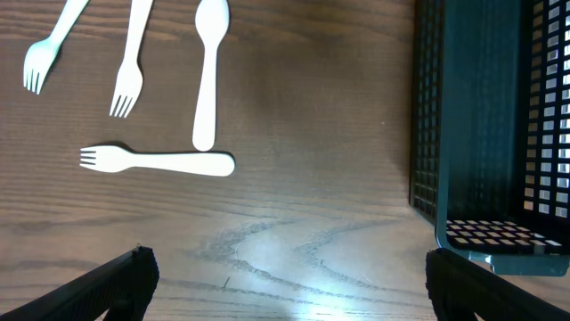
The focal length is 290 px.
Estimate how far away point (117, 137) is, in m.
0.296
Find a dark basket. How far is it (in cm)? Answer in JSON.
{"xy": [490, 191], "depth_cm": 29.1}
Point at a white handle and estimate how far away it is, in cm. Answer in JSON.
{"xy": [205, 119], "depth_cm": 29.5}
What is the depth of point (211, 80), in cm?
29.4
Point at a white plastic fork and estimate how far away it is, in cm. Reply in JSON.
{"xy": [103, 159], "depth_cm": 29.5}
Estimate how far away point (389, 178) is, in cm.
29.5
